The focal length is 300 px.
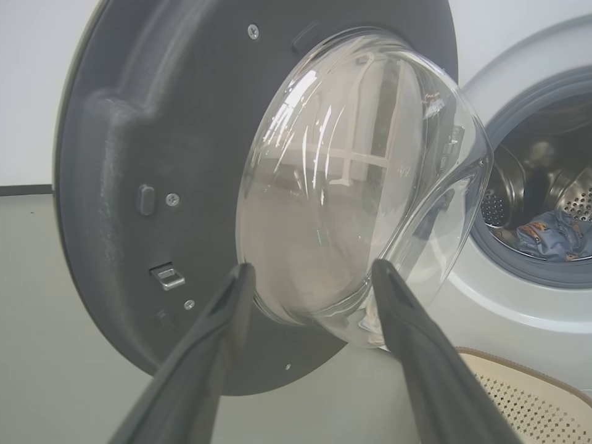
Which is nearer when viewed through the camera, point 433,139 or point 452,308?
point 433,139

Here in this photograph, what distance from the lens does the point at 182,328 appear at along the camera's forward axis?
8.11 inches

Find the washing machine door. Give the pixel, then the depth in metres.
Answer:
(131, 123), 0.151 metres

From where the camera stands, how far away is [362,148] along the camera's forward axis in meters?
0.22

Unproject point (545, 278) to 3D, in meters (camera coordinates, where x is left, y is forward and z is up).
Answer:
(-0.423, 0.460, -0.095)

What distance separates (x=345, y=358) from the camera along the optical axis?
2.201ft

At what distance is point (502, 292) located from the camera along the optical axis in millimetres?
503

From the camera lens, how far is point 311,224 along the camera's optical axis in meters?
0.22

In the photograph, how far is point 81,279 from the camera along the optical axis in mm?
165

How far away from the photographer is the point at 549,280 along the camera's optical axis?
18.02 inches

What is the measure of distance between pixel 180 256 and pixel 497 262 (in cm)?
52.5

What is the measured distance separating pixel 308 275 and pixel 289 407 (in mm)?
460

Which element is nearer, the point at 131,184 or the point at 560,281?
the point at 131,184

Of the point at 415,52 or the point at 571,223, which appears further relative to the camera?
the point at 571,223

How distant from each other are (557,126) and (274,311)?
31.31 inches

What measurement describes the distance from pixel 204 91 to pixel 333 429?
1.943 feet

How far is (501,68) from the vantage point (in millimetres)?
404

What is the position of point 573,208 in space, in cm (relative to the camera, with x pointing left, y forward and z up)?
(-68.7, 66.8, 3.5)
